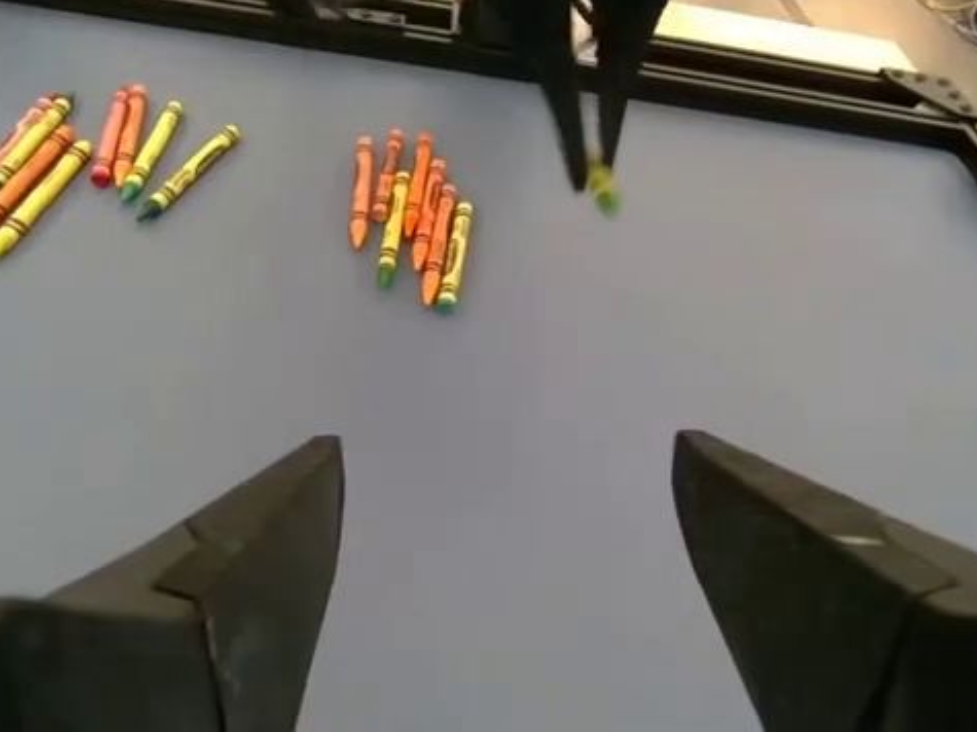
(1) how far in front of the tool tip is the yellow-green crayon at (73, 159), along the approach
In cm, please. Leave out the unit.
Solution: 26.7
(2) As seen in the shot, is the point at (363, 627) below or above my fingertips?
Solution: Below.
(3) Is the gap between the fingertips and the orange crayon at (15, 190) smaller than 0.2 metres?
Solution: No.
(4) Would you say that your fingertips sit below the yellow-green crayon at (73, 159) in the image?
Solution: Yes.
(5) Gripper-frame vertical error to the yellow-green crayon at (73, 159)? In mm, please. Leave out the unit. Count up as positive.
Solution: 30
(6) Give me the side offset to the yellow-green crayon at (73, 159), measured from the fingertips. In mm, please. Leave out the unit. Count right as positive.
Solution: -206
